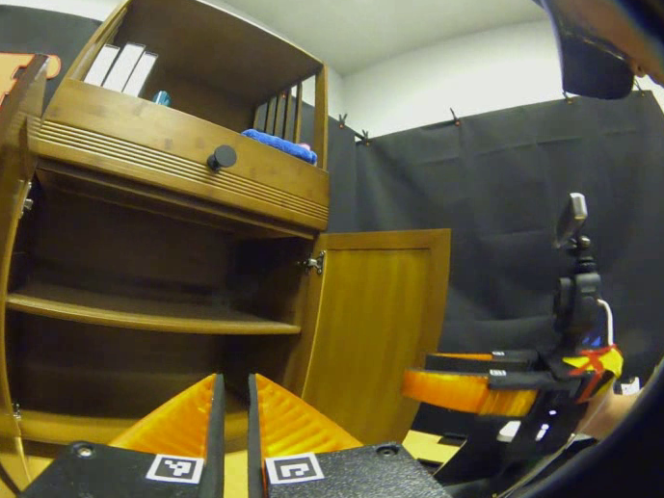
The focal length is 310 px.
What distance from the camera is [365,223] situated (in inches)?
60.08

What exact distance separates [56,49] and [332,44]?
2.150m

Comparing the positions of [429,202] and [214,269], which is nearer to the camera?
[214,269]

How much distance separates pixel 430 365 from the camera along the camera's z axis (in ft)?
1.000

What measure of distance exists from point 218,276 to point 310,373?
1.245ft

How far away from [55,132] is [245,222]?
1.096ft

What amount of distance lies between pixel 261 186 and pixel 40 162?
331 mm

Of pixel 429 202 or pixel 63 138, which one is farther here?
pixel 429 202

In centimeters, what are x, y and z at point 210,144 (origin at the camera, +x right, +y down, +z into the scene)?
(-17.3, -17.7, 40.4)

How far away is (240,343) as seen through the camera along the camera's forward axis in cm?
69.1

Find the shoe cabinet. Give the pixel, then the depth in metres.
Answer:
(166, 259), 0.632 metres

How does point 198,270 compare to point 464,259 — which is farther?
point 464,259

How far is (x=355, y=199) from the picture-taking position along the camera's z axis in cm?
151.1

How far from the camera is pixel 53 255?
1.432ft

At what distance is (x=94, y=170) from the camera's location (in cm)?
28.2

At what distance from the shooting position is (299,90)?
730mm

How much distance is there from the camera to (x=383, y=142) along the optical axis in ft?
5.298

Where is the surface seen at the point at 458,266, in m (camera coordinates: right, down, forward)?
(0.554, 0.091, 1.264)
